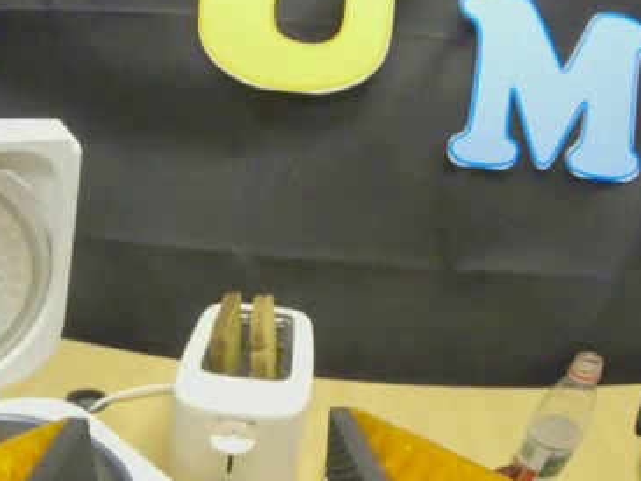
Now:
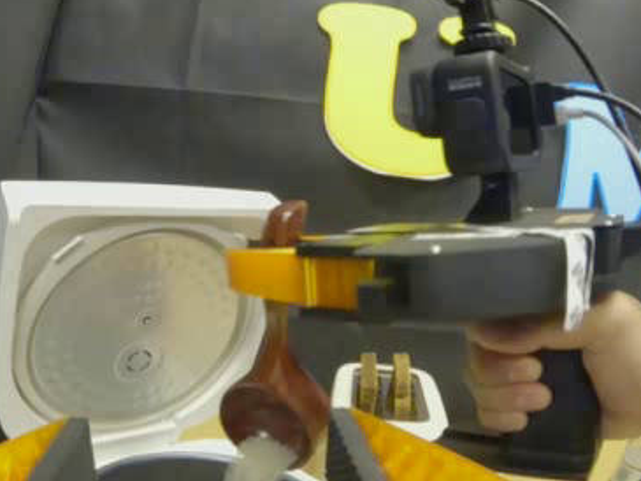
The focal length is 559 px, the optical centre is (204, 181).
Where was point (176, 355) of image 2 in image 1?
out of view
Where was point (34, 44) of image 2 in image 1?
out of view
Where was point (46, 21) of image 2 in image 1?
out of view
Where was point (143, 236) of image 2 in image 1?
out of view
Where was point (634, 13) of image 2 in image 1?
out of view
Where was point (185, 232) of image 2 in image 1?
out of view
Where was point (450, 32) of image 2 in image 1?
out of view
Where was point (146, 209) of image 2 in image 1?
out of view
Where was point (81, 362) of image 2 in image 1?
out of view
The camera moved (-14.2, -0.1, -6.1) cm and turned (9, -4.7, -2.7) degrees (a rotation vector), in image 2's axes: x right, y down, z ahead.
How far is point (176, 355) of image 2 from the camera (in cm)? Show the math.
Match in image 1: out of view, so can't triangulate
Depth by eye ~ 47.2 cm
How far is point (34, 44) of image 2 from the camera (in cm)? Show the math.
Match in image 1: out of view, so can't triangulate
Depth by eye ~ 103.1 cm
